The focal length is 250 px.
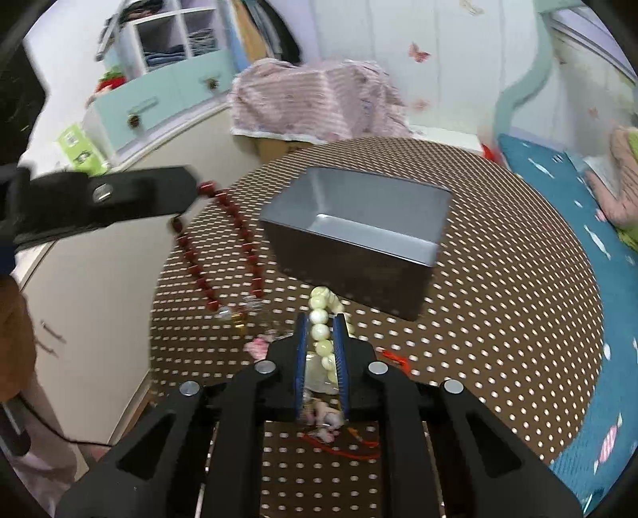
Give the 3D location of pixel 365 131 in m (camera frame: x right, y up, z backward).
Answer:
(0.246, 0.675, -1.152)

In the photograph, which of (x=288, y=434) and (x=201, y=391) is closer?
(x=201, y=391)

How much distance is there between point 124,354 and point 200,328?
90.3 centimetres

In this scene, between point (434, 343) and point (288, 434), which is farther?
point (434, 343)

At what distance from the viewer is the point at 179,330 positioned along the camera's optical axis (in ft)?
0.696

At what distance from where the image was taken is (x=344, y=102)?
86.0cm

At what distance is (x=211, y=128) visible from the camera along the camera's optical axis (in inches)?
34.25

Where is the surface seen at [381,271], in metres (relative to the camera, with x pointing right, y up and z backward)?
(0.042, -0.007, -0.158)

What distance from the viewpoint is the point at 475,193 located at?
28.1 cm

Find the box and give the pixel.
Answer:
(359, 239)

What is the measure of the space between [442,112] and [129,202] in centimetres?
163.7

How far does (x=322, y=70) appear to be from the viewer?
0.713 metres

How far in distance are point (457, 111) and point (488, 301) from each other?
149.3 centimetres

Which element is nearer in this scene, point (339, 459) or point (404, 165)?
point (339, 459)

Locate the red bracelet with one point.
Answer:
(223,255)

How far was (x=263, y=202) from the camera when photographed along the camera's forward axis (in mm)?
338

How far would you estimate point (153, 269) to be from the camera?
2.621ft

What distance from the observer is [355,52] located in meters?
1.090

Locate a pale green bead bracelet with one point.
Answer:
(323,335)

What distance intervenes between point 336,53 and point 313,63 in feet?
0.787
